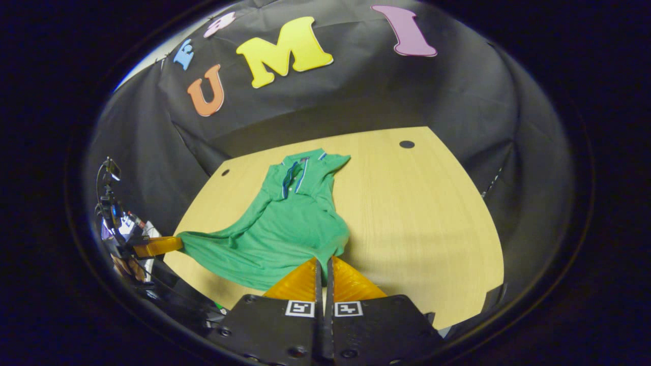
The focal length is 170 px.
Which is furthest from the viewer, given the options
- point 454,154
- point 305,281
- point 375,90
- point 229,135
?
point 229,135

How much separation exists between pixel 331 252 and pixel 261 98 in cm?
67.0

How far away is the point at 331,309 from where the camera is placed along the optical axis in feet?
0.205

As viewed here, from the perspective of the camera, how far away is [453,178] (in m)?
0.344

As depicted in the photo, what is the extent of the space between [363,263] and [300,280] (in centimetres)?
21.2

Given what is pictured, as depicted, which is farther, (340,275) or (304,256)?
(304,256)

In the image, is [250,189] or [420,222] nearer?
[420,222]

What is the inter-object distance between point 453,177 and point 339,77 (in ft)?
1.651

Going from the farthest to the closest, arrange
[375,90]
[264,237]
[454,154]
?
1. [454,154]
2. [375,90]
3. [264,237]

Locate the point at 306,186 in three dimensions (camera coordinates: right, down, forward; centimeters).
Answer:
(-5.5, -0.2, 45.7)

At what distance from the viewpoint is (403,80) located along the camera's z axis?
1.271ft

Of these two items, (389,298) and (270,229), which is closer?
(389,298)

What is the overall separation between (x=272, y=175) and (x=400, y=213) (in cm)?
43.1

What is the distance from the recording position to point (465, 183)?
0.318 metres

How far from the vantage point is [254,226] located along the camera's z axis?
39.8 cm

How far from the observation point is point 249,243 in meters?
0.353

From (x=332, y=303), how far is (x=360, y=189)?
36.2 cm

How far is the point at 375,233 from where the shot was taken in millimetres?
312

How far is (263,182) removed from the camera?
0.529 meters

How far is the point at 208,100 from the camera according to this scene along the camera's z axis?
53.3 centimetres

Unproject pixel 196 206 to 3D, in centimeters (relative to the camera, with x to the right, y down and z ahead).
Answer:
(-61.0, 10.2, 57.3)

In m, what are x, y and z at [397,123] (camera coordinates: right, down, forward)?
(0.285, -0.287, 0.557)

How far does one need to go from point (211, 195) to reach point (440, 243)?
0.825m
